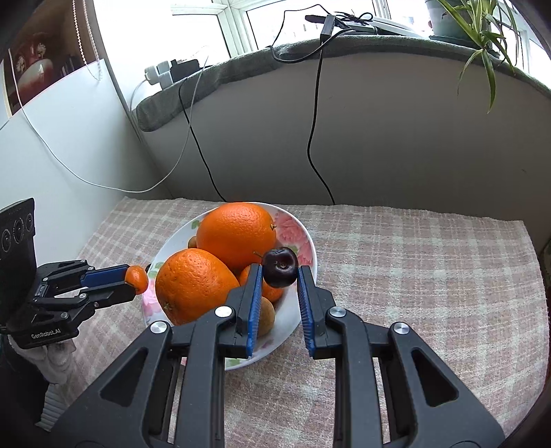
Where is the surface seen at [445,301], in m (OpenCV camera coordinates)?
(0.145, 0.072, 0.129)

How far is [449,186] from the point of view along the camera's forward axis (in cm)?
27.4

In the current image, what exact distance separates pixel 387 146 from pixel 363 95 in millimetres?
86

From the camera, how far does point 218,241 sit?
0.554 ft

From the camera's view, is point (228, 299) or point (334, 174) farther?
point (334, 174)

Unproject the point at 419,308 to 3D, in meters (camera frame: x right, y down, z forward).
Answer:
(0.120, 0.076, 0.136)

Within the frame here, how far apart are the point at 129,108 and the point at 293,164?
0.483 m

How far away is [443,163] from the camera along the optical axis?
0.839 feet

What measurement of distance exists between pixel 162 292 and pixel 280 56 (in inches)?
12.28

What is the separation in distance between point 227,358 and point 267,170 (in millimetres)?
330

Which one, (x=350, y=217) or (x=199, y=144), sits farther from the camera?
(x=199, y=144)

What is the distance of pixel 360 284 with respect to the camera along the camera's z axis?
6.73 inches

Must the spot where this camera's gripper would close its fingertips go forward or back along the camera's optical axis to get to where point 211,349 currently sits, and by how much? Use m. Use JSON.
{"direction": "back", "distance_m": 0.071}

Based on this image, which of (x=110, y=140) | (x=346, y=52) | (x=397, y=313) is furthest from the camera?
(x=110, y=140)

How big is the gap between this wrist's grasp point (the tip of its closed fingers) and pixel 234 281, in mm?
39

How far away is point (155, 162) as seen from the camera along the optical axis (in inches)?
20.85

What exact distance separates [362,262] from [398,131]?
0.689 feet

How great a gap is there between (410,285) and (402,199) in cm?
22.6

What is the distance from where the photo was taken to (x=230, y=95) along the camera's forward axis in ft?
1.028

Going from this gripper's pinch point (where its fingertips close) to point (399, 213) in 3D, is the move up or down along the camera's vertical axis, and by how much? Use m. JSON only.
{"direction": "up", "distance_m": 0.041}

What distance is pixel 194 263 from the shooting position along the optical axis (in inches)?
5.35

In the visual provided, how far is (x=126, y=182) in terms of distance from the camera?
47.0 centimetres

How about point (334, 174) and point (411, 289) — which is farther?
point (334, 174)

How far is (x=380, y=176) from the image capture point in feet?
1.051

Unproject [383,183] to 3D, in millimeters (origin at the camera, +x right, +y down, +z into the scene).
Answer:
(180, -58, 325)

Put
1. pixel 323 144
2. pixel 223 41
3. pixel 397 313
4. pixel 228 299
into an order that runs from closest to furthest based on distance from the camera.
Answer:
pixel 228 299 < pixel 397 313 < pixel 323 144 < pixel 223 41

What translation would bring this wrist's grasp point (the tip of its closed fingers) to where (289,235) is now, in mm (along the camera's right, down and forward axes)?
(10, -20, 69)
